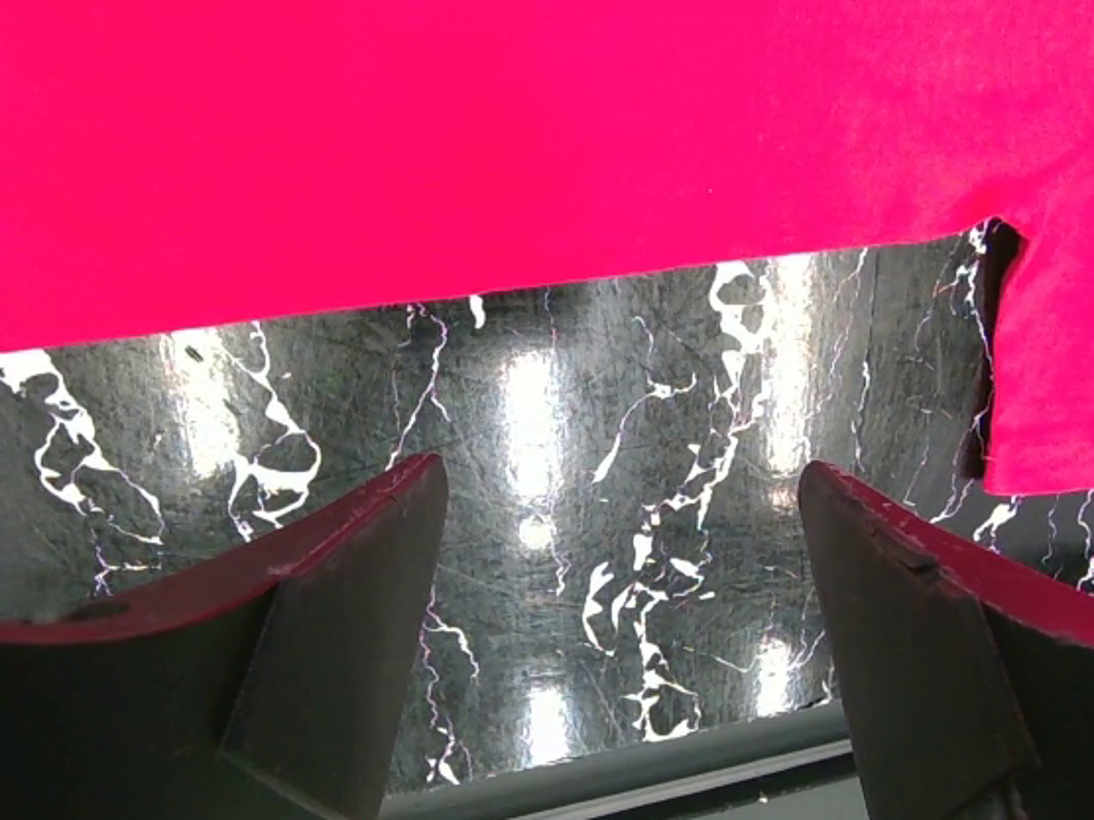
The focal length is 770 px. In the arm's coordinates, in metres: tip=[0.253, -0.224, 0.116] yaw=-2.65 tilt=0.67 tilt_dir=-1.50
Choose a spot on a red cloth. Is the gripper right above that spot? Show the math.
Red cloth: pixel (311, 107)
Spot straight below the gripper: (524, 360)
Gap right in the picture ≈ -0.057 m
Gap up in the picture ≈ 0.075 m
Picture right, in the arm's axes = (cos(yaw), sin(yaw)) = (cos(-2.65), sin(-2.65)) = (-0.882, -0.472)
Picture up, in the arm's axes = (-sin(yaw), cos(yaw)) = (0.472, -0.882)
Move = gap right × picture right + gap up × picture up = -0.057 × (-0.882, -0.472) + 0.075 × (0.472, -0.882) = (0.086, -0.039) m
New position = tip + move = (0.253, -0.224) + (0.086, -0.039) = (0.339, -0.263) m
Length of the move = √(0.086² + (-0.039)²) = 0.094 m
Lined up (within 0.02 m)? 0.094 ≥ 0.02, so no
